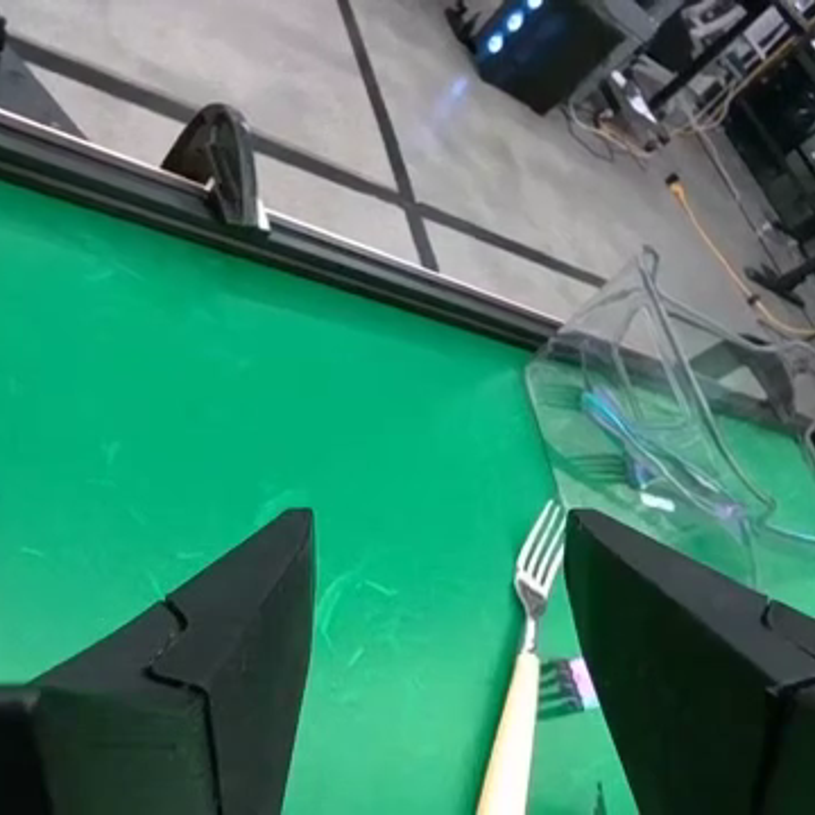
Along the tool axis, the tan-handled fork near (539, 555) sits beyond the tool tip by 24.2 centimeters.
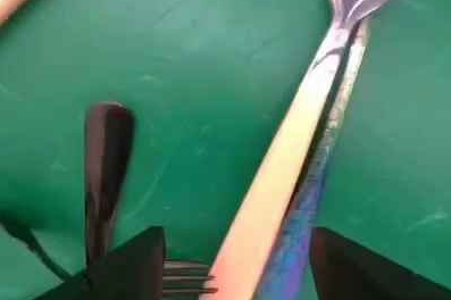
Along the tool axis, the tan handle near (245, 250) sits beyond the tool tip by 2.9 centimeters.
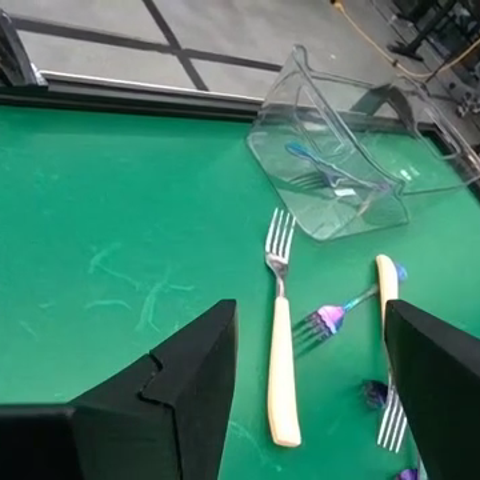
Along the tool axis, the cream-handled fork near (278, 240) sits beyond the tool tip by 26.8 centimeters.
